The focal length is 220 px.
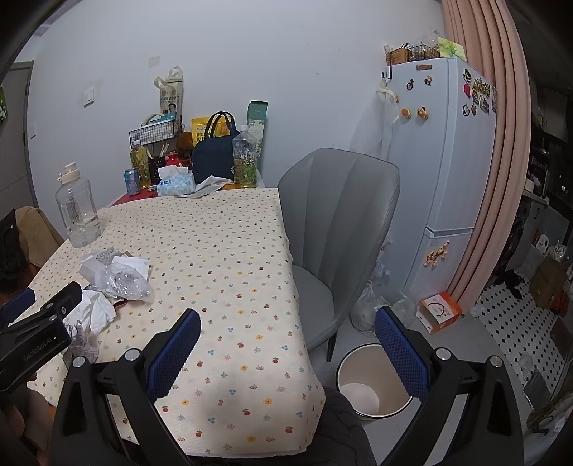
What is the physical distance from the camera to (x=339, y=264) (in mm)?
709

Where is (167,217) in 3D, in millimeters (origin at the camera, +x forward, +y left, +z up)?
(554, 336, 79)

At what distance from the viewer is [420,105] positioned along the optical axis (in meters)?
0.758

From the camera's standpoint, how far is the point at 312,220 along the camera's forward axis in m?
0.804

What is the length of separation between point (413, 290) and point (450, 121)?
2.950ft

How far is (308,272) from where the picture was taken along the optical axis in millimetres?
851

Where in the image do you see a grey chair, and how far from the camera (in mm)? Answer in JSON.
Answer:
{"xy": [340, 229], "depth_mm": 711}

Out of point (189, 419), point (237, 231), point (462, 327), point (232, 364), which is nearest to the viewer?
point (189, 419)

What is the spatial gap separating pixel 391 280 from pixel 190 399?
1283 millimetres

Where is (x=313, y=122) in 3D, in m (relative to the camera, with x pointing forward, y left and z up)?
(1.062, -0.150, 0.675)

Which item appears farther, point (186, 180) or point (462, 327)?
point (462, 327)

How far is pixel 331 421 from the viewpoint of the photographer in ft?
0.946

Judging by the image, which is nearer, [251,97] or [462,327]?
[251,97]

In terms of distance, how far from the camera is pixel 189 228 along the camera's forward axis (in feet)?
1.647

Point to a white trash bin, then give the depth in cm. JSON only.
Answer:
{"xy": [372, 383], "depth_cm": 64.2}

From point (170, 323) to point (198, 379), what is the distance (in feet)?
0.324

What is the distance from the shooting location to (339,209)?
71.8 centimetres

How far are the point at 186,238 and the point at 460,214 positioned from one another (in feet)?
3.943

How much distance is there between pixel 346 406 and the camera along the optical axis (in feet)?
1.097

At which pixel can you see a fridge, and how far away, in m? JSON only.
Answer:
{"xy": [443, 179], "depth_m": 0.754}
